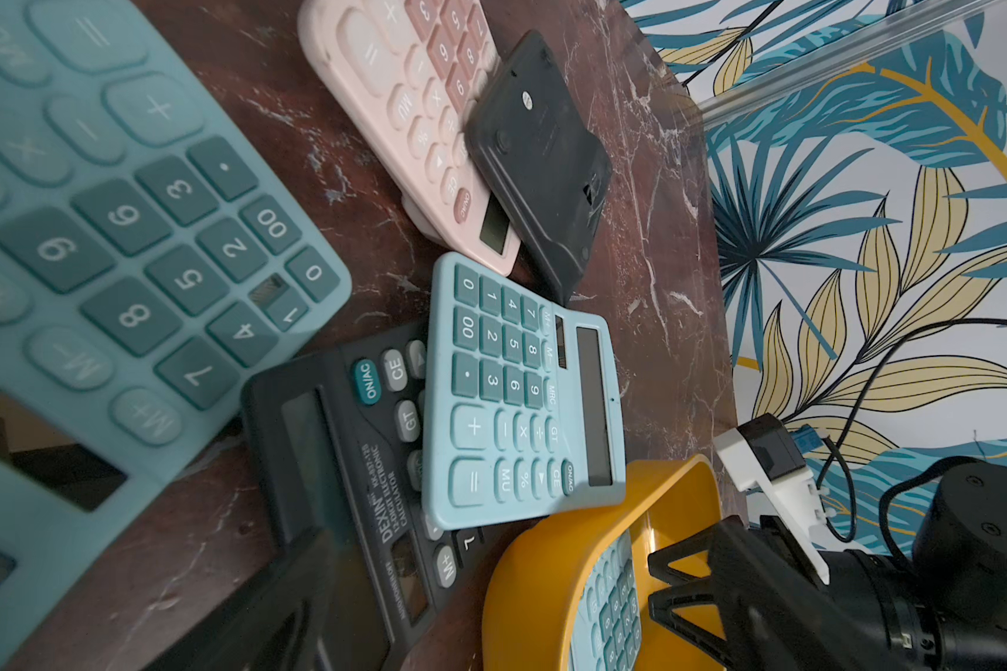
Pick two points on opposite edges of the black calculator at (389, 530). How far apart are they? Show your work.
Real span ≈ 11.8 cm
Edges: (334, 347), (421, 634)
Apparent span = √((421 - 334)² + (634 - 347)²) = 300 px
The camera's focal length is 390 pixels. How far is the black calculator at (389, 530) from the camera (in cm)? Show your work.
Distance from the camera = focal length × real span / apparent span = 390 × 11.8 / 300 = 15.3 cm
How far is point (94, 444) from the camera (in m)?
0.102
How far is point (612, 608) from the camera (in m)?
0.272
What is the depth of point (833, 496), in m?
0.631
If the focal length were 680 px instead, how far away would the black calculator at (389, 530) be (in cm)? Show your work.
Distance from the camera = focal length × real span / apparent span = 680 × 11.8 / 300 = 26.7 cm
